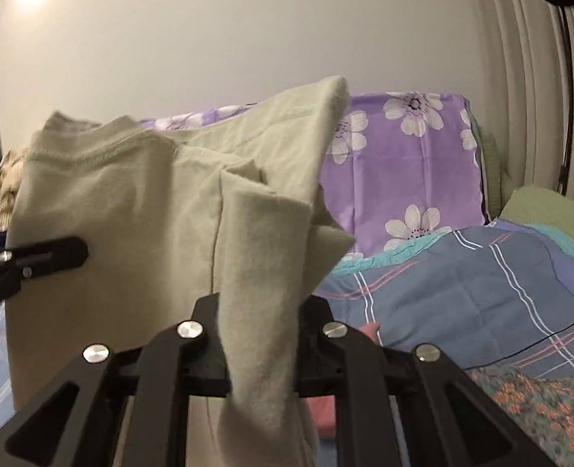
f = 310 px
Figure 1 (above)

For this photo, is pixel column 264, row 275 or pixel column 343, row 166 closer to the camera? Pixel column 264, row 275.
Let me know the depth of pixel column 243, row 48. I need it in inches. 41.1 inches.
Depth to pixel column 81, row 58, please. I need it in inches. 41.4 inches.
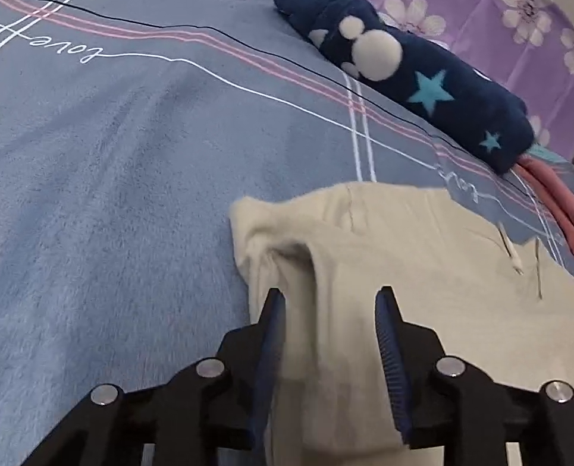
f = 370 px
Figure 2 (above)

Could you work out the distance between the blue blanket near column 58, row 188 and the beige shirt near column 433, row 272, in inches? 8.3 inches.
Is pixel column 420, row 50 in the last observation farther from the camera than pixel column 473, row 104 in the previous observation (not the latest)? No.
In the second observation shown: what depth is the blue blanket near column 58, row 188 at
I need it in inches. 5.7 inches.
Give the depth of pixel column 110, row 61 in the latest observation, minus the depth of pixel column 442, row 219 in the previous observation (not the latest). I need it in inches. -27.5 inches.
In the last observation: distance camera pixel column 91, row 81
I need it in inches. 8.0 inches.
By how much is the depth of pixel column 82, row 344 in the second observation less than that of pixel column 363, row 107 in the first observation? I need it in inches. 34.8 inches.
